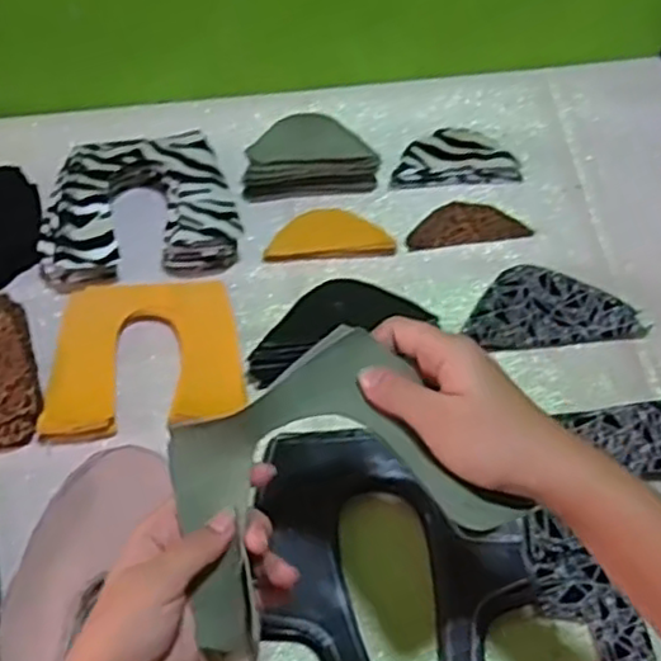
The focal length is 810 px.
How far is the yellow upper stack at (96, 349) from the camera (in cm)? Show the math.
Edge pixels: (44, 392), (247, 392)
True span ≈ 16.3 cm
Apparent span = 247 - 44 = 203 px
Depth = focal length * true span / apparent span = 810 * 16.3 / 203 = 65.0 cm
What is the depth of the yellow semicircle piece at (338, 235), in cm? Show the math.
Edge pixels: (265, 250), (396, 244)
True span ≈ 11.4 cm
Apparent span = sqrt((396 - 265)^2 + (250 - 244)^2) = 131 px
Depth = focal length * true span / apparent span = 810 * 11.4 / 131 = 70.5 cm
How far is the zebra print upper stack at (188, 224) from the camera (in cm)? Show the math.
Edge pixels: (40, 225), (242, 225)
True span ≈ 17.6 cm
Apparent span = 242 - 40 = 202 px
Depth = focal length * true span / apparent span = 810 * 17.6 / 202 = 70.6 cm
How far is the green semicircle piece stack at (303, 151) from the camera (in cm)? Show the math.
Edge pixels: (244, 169), (380, 159)
True span ≈ 12.2 cm
Apparent span = sqrt((380 - 244)^2 + (169 - 159)^2) = 136 px
Depth = focal length * true span / apparent span = 810 * 12.2 / 136 = 72.7 cm
